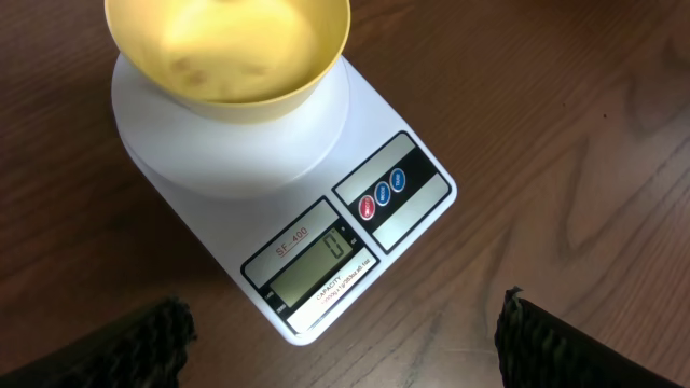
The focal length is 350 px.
Pixel x=330, y=260 appears at a camera distance of 21.3 cm.
The distance from the camera to pixel x=147, y=360 is 8.4 cm.
Looking through the camera, pixel x=416, y=54 is about 28.7 cm away.
Pixel x=337, y=281 and pixel x=589, y=285 differ in depth, and the closer of them is pixel x=337, y=281.
